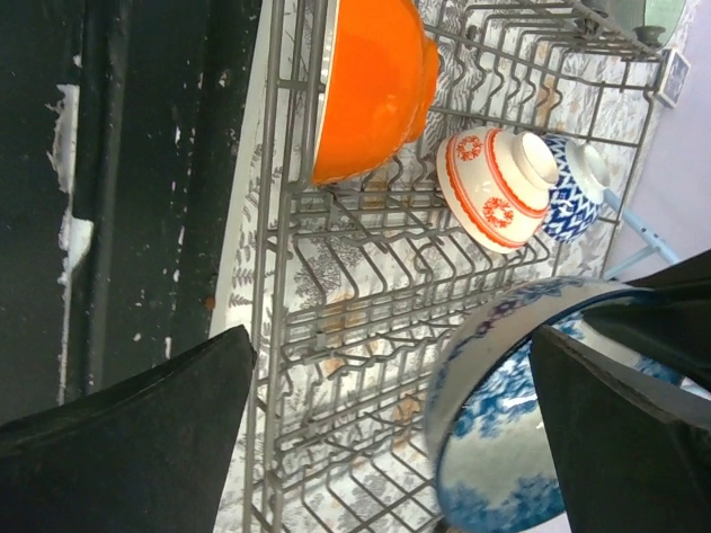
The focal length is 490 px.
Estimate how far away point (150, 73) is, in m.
0.251
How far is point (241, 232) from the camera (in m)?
0.322
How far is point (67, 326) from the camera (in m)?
0.262
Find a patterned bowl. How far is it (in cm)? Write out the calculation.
Location: (581, 163)
Edges: (576, 142), (576, 238)
Apparent size = 238 − 142 = 96 px
Physical size ≈ 9.2 cm
Depth = focal length × physical size ÷ apparent size = 490 × 9.2 ÷ 96 = 47.0 cm
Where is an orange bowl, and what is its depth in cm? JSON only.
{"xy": [379, 64], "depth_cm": 21.7}
